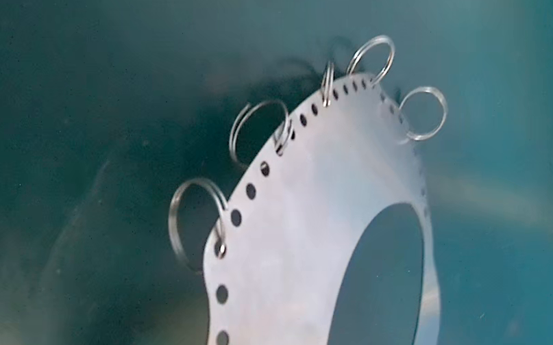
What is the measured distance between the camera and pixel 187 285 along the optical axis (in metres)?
0.158

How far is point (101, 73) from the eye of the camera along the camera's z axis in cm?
12.1

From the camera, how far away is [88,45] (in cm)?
11.7

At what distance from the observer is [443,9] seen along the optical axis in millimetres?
234

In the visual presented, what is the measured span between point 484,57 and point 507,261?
0.531ft

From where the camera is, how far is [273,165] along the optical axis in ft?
0.485

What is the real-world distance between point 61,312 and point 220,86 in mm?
80

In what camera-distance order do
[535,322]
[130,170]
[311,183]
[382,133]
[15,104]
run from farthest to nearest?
1. [535,322]
2. [382,133]
3. [311,183]
4. [130,170]
5. [15,104]

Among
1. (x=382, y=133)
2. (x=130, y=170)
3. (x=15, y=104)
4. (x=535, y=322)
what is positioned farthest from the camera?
(x=535, y=322)

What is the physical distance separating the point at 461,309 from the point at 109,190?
0.271 metres

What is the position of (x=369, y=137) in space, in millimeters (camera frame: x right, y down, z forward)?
(37, -13, 194)

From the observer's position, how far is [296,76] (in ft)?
0.566

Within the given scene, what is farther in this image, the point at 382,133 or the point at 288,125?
the point at 382,133

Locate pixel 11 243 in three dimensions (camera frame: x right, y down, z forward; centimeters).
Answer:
(-6.9, 1.7, 11.4)

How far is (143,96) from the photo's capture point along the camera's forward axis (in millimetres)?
131

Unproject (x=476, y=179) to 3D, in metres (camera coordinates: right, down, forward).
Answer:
(0.122, 0.004, 0.300)

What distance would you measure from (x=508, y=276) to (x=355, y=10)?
270 mm

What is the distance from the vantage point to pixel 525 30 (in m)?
0.304

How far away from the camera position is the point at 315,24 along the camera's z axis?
174 millimetres

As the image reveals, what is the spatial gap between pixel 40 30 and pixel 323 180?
0.104 metres

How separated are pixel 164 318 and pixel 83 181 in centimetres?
5.5

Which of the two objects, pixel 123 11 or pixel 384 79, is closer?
pixel 123 11

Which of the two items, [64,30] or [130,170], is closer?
[64,30]
